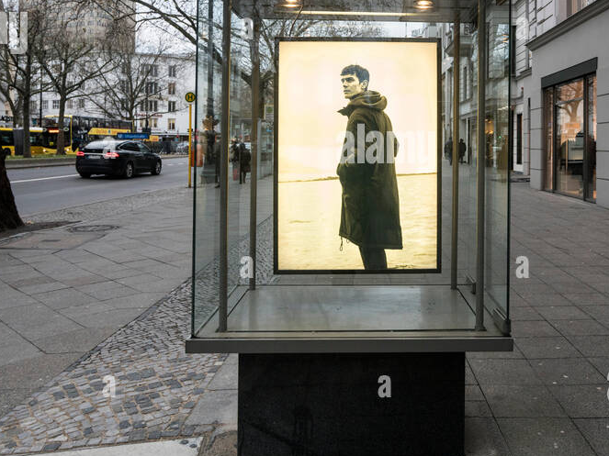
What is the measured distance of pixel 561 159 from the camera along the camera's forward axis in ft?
56.3

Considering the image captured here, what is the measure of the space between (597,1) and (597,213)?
5344 mm

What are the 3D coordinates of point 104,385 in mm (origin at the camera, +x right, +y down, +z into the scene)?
(-1265, 1013, 4009)

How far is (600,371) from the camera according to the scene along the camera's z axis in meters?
3.83

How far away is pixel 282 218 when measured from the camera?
3.85 metres

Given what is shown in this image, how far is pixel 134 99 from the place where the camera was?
57.8m

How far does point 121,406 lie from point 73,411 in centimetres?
26

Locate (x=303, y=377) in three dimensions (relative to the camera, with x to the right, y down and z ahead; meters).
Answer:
(0.01, 0.71, 2.82)

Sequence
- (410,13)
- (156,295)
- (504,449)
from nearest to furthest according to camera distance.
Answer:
(504,449) → (410,13) → (156,295)

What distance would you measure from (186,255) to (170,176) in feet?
75.6

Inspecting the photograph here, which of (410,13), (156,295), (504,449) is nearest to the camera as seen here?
(504,449)

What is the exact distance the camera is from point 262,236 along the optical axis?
12.9 feet

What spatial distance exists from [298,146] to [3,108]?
86.1m

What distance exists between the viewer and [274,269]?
3.93m

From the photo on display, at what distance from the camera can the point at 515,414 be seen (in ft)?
10.7

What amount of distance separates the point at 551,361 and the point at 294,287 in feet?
6.55

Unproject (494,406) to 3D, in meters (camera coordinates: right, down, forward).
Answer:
(1.15, 1.08, 3.38)

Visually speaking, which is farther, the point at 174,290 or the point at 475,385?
the point at 174,290

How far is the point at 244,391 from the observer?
2853 mm

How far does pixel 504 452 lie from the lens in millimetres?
2848

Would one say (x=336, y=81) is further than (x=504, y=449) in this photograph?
Yes

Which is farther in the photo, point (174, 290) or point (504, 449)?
point (174, 290)

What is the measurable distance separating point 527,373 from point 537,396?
40cm
